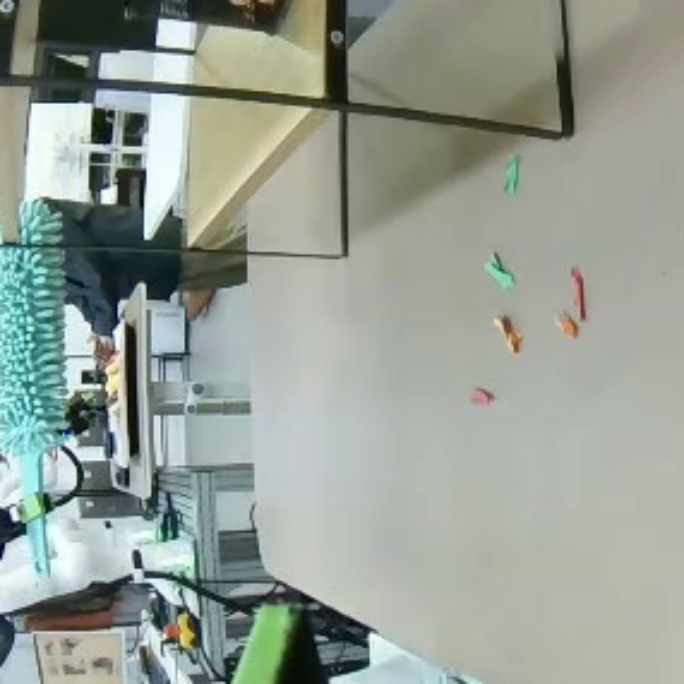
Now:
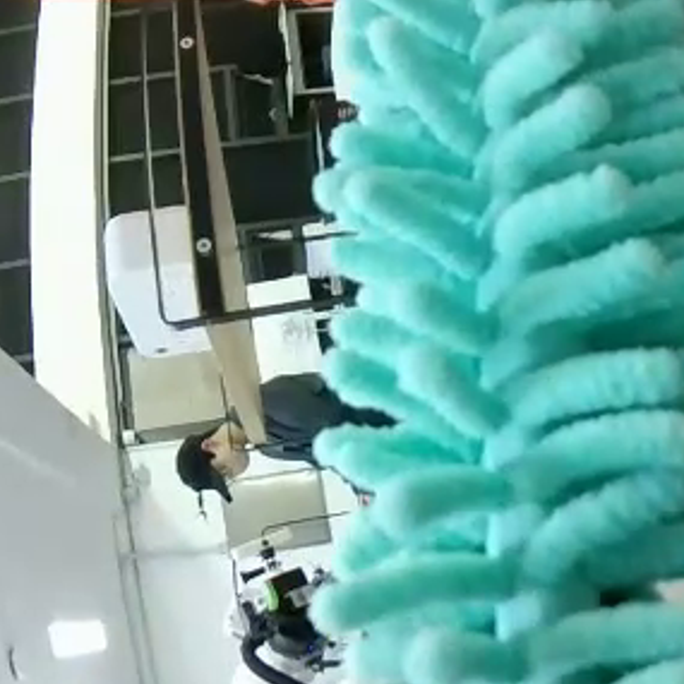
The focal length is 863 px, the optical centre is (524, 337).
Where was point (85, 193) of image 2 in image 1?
out of view
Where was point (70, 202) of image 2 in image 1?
out of view
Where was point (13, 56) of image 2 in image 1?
out of view
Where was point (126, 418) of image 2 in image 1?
out of view
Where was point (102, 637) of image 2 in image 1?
out of view
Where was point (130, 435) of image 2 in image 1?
out of view
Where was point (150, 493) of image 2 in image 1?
out of view
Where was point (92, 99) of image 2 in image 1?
out of view
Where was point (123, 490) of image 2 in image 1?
out of view
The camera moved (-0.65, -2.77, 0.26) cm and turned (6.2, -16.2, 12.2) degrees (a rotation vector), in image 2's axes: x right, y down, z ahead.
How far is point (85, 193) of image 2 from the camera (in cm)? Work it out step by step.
In image 1: out of view, so can't triangulate
Depth ≈ 561.3 cm
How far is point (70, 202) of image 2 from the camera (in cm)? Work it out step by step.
In image 1: out of view, so can't triangulate
Depth ≈ 556.7 cm
